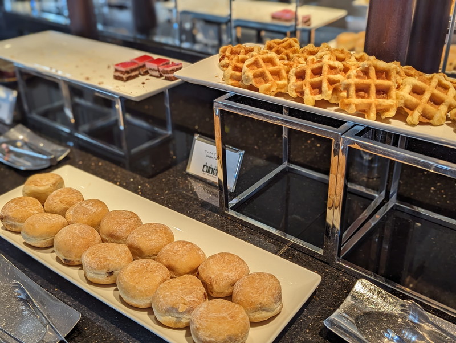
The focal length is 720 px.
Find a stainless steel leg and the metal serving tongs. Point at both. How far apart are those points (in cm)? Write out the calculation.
Stainless steel leg: pixel (220, 157), depth ~ 112.7 cm
Metal serving tongs: pixel (36, 307), depth ~ 95.9 cm
Offset across the image ~ 31.7 cm
Depth offset = 112.7 - 95.9 = 16.8 cm
Straight-line distance = sqrt(offset across the image**2 + depth offset**2) = sqrt(31.7**2 + 16.8**2) = 35.9 cm
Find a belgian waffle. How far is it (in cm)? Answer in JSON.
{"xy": [371, 89], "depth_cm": 95.8}
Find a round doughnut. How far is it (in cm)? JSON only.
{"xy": [178, 300], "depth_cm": 89.2}
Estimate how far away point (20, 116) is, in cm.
164.3
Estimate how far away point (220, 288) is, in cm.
93.0
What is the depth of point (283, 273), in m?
0.976
